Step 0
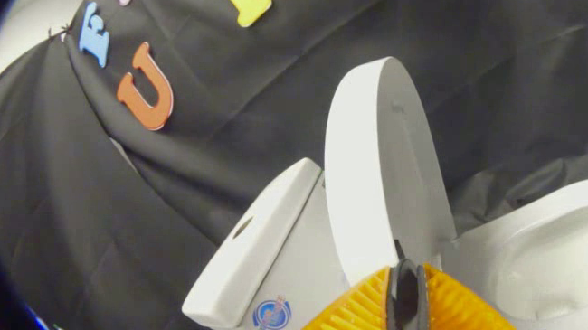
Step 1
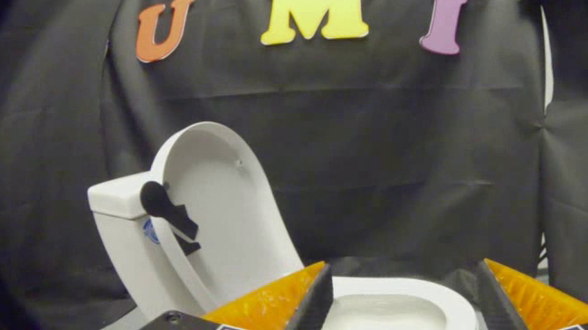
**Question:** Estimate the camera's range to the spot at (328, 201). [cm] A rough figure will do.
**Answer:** ~112 centimeters

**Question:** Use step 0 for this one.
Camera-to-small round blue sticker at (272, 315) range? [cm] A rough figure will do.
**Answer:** ~29 centimeters

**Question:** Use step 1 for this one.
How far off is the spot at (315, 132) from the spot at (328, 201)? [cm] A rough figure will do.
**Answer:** ~30 centimeters

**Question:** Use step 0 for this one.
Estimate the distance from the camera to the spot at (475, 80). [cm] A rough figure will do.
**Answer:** ~72 centimeters

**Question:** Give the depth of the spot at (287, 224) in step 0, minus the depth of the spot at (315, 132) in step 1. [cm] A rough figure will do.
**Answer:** -67 centimeters

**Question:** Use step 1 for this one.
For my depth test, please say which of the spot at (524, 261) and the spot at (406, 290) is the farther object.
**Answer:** The spot at (524, 261)

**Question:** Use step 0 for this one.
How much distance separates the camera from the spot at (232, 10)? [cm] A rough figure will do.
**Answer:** ~80 centimeters

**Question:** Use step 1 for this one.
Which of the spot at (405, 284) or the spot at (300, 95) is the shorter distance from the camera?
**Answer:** The spot at (405, 284)

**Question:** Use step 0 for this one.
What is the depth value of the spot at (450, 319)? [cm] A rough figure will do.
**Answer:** ~8 centimeters

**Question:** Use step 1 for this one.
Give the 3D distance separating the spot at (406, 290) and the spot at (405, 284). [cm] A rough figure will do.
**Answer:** ~2 centimeters

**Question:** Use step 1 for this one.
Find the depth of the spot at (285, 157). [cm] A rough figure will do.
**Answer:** ~111 centimeters

